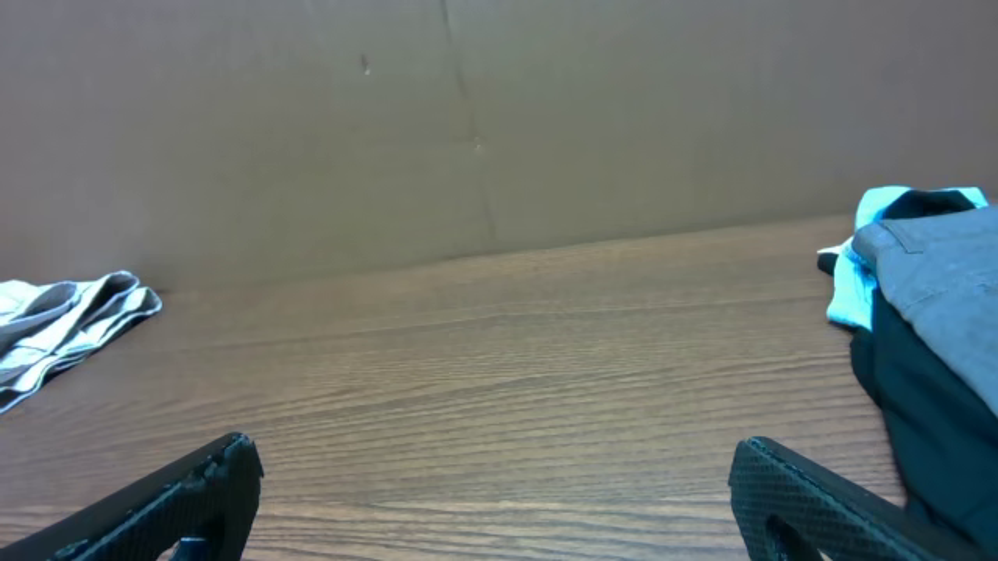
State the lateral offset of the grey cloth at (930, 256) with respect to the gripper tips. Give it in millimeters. Probably 321 mm right.
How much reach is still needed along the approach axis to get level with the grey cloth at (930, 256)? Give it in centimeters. 27.5 cm or so.
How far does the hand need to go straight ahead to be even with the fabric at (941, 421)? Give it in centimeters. 14.6 cm more.
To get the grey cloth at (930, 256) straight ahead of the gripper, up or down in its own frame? Move down.
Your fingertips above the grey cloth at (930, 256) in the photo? No.
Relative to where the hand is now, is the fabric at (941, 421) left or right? I'm going with right.
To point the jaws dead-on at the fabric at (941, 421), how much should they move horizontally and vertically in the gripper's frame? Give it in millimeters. Move 243 mm right and 113 mm down.
